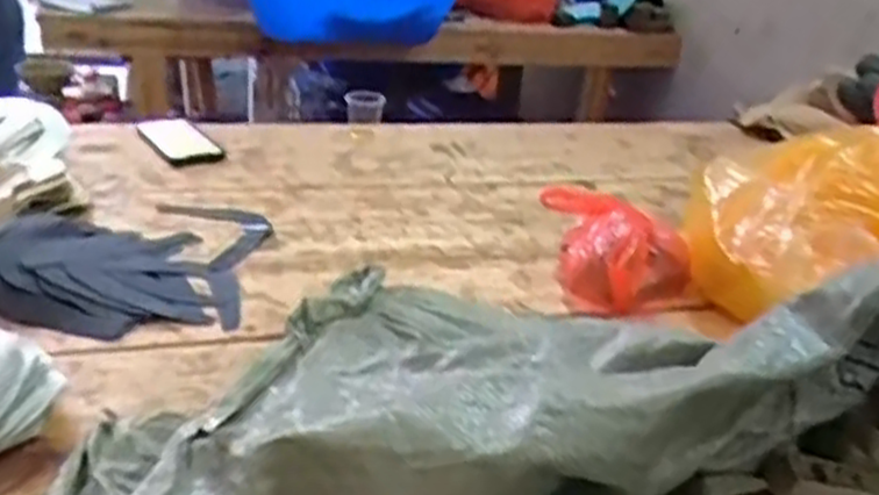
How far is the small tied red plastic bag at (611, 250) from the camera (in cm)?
90.0
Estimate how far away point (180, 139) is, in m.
1.190
